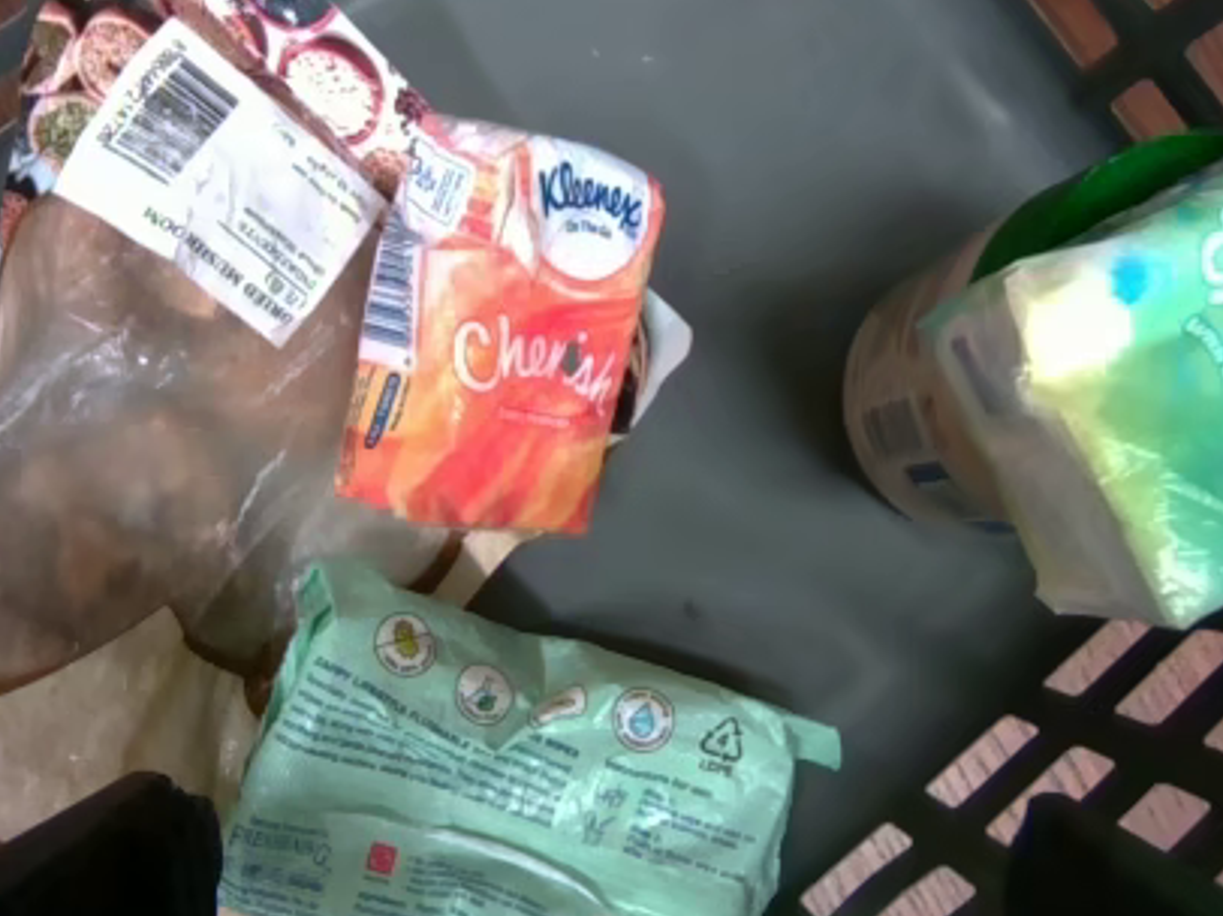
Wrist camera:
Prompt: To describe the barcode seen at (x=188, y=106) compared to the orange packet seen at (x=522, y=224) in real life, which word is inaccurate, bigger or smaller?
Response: bigger

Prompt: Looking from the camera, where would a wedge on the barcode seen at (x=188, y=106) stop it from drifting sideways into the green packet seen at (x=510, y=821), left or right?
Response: right

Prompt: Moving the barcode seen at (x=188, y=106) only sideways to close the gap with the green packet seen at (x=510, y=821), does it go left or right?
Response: right

